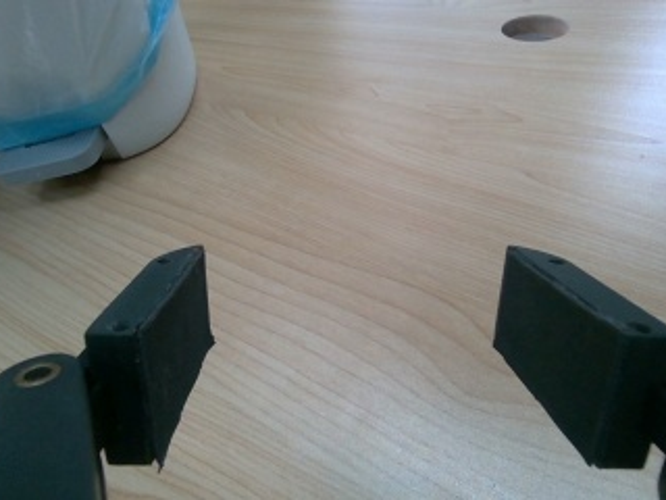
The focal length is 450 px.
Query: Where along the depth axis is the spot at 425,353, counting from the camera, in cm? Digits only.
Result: 18.5
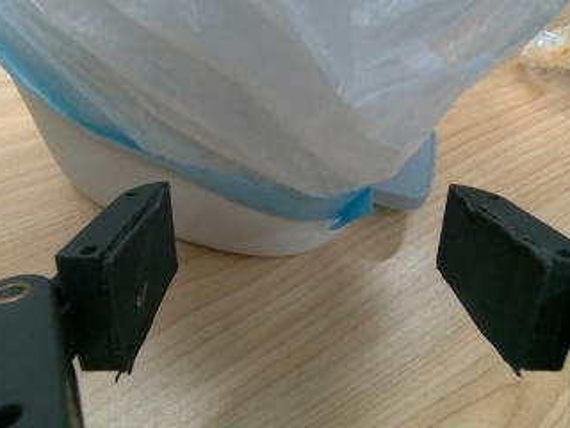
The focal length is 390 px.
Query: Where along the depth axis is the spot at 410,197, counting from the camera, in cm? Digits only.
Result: 19.3
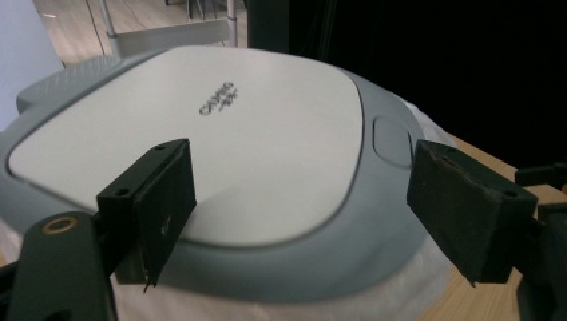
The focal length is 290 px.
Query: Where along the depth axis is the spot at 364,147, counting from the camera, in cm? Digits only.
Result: 14.1
